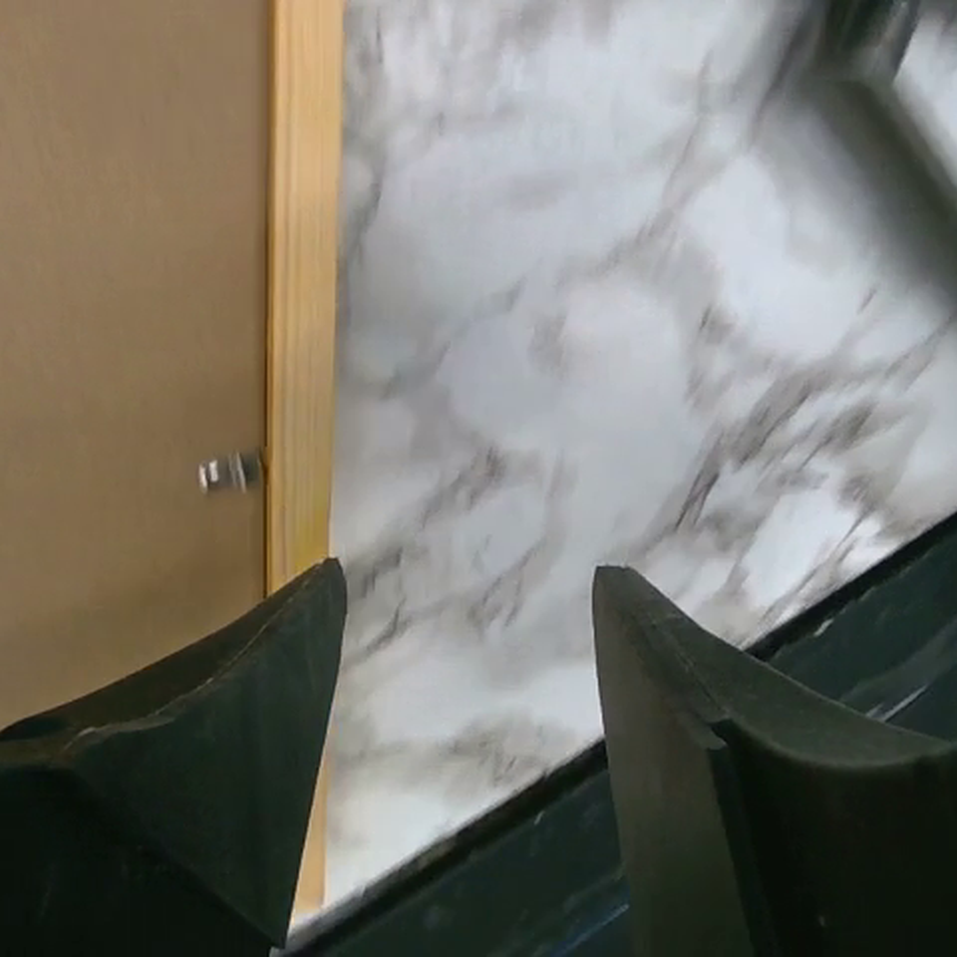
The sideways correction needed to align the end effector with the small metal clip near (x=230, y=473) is 0.063 m left.
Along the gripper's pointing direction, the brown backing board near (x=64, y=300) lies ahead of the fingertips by 0.060 m.
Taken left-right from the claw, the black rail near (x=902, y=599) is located 0.176 m right.
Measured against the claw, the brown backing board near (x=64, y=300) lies left.
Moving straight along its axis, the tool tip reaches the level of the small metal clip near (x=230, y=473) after 0.047 m.
